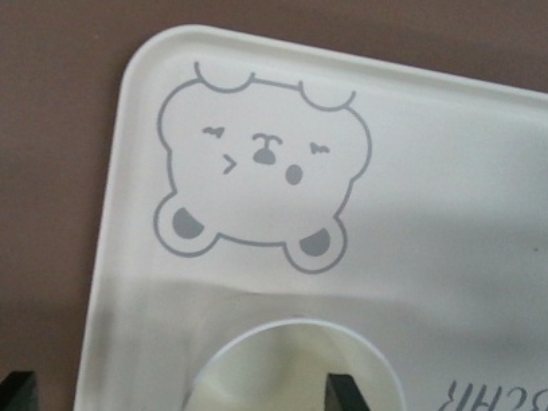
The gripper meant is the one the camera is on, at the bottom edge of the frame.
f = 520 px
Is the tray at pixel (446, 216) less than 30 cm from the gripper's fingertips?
yes
